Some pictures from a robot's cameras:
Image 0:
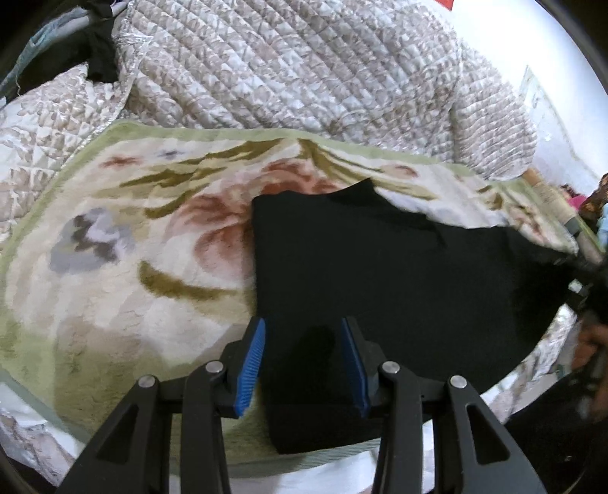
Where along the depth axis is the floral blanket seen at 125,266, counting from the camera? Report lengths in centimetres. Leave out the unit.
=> 14.5
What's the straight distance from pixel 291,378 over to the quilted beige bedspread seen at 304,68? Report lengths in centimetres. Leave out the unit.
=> 54.0
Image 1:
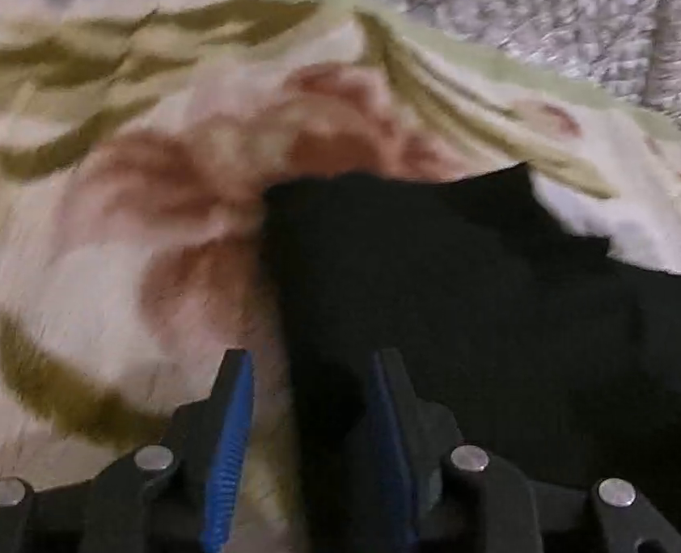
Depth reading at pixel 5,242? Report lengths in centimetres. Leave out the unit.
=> 13.7
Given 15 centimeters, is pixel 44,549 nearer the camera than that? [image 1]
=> Yep.
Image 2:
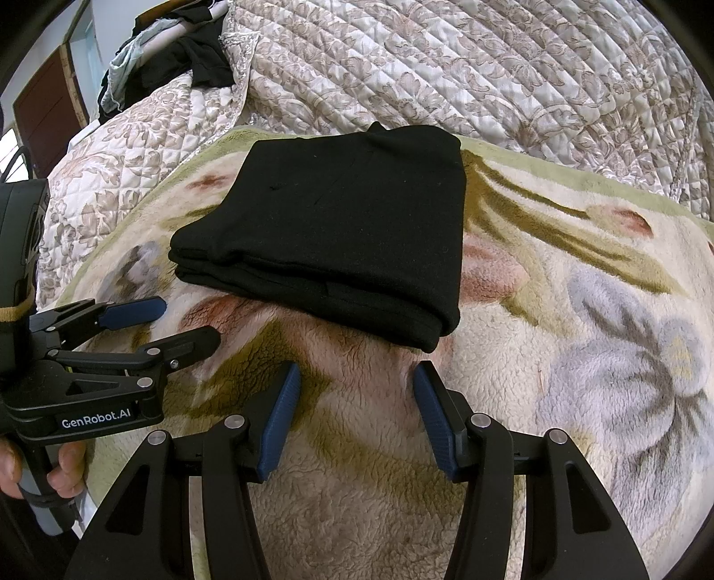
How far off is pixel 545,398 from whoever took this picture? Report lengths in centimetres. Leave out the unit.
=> 9.7
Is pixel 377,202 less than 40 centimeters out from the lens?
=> Yep.
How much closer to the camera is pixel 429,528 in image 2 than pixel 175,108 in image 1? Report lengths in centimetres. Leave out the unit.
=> 14.2
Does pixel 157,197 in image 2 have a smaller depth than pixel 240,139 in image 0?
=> Yep.
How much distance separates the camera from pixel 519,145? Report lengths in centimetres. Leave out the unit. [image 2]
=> 28.3
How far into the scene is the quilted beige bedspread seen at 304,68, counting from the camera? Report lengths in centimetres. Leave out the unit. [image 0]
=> 37.5
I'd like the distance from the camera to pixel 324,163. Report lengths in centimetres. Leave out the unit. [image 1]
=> 22.0
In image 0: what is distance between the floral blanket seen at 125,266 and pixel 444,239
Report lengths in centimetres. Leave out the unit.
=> 31.7
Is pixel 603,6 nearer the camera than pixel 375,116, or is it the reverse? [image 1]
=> pixel 375,116
